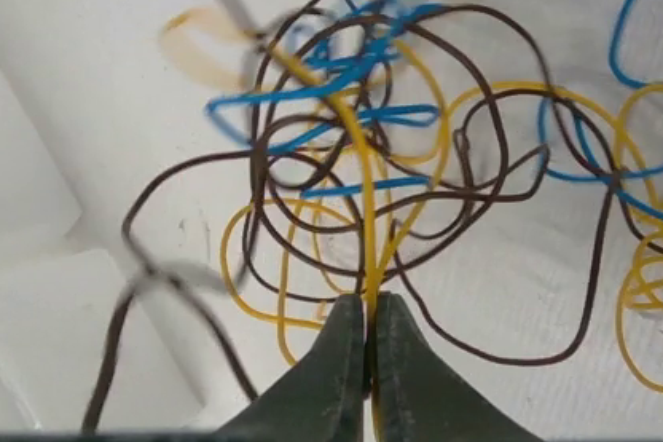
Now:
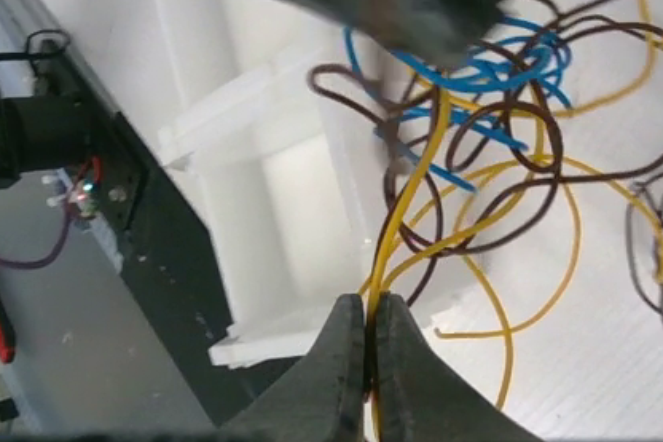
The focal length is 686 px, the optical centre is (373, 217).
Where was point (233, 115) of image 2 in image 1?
out of view
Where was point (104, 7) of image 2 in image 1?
out of view
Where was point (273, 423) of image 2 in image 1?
on the gripper
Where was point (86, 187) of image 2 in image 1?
out of view
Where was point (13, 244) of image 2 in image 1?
out of view
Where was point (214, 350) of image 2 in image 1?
out of view
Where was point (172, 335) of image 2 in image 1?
out of view
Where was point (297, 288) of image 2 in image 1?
out of view
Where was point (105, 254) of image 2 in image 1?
out of view
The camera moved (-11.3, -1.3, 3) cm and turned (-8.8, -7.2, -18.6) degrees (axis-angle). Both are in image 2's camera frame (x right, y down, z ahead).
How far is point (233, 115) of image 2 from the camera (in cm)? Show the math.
Match in image 1: out of view, so can't triangulate
Depth ≈ 32.3 cm
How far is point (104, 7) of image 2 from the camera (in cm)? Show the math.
Match in image 1: out of view, so can't triangulate
Depth ≈ 55.4 cm
